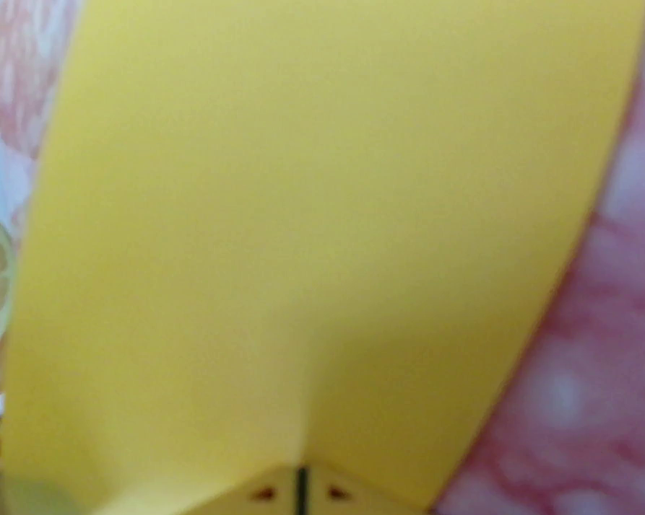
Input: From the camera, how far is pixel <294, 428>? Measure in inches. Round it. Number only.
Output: 3
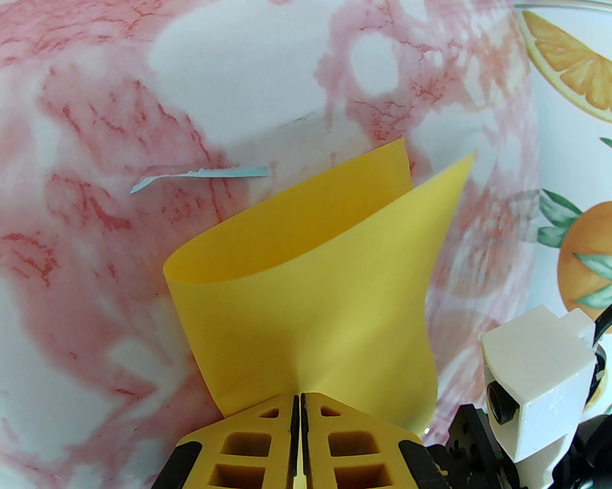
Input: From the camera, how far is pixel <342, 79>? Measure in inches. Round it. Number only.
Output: 3
